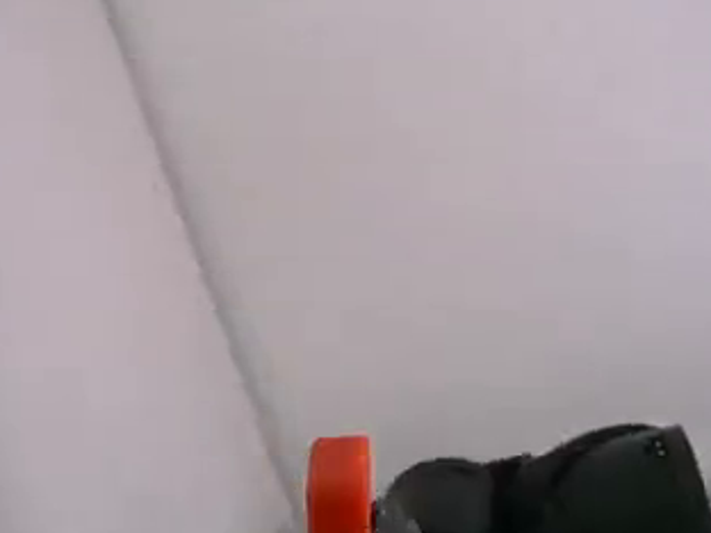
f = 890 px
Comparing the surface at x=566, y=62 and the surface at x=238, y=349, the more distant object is the surface at x=238, y=349.
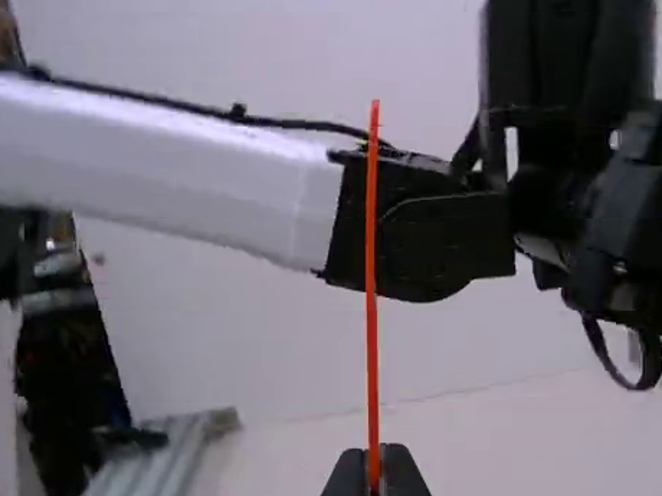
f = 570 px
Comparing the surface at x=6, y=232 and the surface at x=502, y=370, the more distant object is the surface at x=502, y=370.
